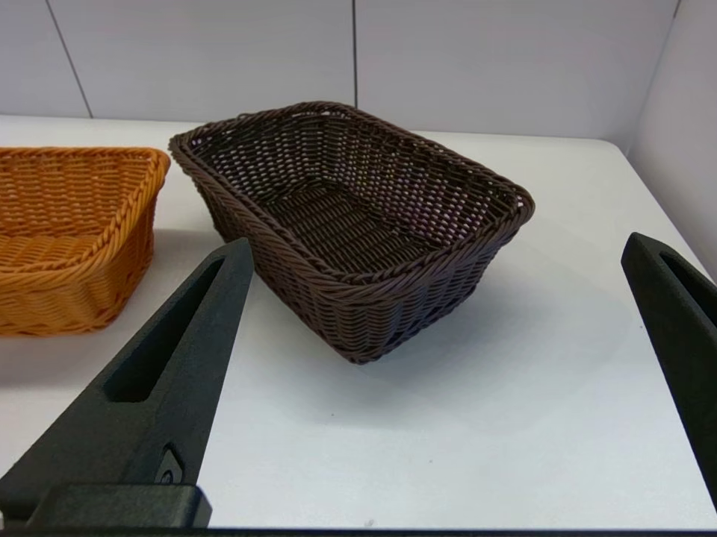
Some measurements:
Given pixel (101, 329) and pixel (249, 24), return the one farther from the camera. pixel (249, 24)
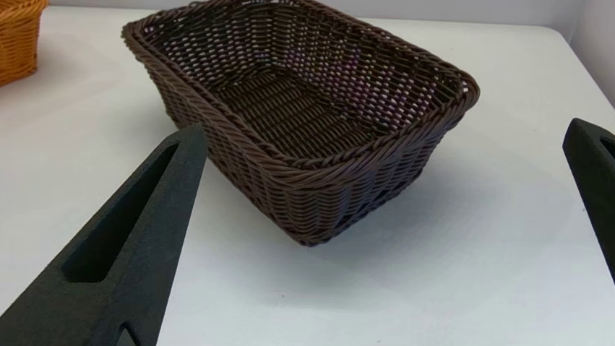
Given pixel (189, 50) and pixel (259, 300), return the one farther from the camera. pixel (189, 50)
